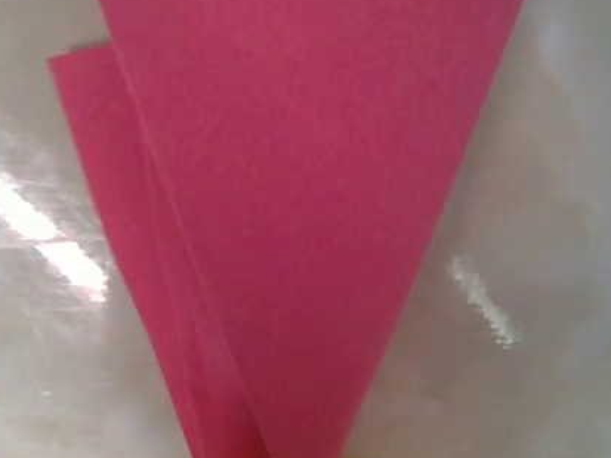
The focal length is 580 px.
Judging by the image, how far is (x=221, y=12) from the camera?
65 millimetres

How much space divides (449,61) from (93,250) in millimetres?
51

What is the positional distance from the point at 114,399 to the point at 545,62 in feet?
0.244

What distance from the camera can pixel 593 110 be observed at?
2.87 inches

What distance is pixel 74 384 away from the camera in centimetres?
8.4

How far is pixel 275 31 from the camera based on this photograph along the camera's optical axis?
0.066m

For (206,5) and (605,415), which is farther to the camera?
(605,415)

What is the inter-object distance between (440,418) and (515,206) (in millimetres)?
34

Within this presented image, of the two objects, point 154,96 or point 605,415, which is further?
point 605,415

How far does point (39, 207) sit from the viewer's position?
0.248 feet

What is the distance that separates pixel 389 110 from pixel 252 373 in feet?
0.120

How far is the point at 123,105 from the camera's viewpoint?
0.234ft

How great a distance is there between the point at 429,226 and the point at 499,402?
0.033 m

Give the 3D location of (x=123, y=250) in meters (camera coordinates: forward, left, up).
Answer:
(0.077, 0.024, -0.003)

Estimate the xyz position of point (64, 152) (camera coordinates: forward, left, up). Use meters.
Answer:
(0.074, 0.030, 0.009)

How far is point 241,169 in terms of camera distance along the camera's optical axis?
0.068m

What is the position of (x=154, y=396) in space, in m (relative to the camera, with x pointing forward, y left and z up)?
(0.085, 0.022, -0.025)

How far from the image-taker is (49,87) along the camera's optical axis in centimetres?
7.1

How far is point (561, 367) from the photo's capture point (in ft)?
0.276
